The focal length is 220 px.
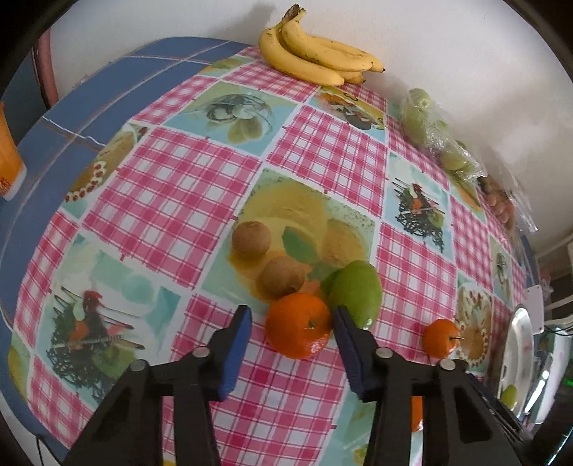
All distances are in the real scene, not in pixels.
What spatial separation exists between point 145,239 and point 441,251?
287 millimetres

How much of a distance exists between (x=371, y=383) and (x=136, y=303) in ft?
0.465

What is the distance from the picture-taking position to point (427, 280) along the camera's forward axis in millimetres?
189

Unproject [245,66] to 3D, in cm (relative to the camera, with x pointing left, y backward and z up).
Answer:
(7.0, -24.9, 29.0)

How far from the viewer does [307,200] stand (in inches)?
7.11

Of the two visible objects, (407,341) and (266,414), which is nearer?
(266,414)

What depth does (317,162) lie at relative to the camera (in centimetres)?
20.1

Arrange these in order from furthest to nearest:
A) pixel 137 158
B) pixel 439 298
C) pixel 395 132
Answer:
pixel 395 132 > pixel 439 298 > pixel 137 158

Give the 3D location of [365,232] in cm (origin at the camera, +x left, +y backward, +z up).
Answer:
(-6.7, -18.7, 1.8)

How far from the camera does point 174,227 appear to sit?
5.64 inches

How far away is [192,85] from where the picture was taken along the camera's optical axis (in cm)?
20.5

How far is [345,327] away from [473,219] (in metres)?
0.333

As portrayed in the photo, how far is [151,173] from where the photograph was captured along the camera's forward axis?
0.497ft

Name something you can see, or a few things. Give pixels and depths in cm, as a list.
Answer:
- pink-checked picture tablecloth [171,200]: 14.9 cm
- green oval mango [357,292]: 13.2 cm
- round orange tangerine [299,325]: 11.1 cm

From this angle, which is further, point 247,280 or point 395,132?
point 395,132

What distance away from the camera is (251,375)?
124 mm

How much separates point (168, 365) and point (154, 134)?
206mm

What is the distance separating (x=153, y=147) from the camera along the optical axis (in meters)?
0.160
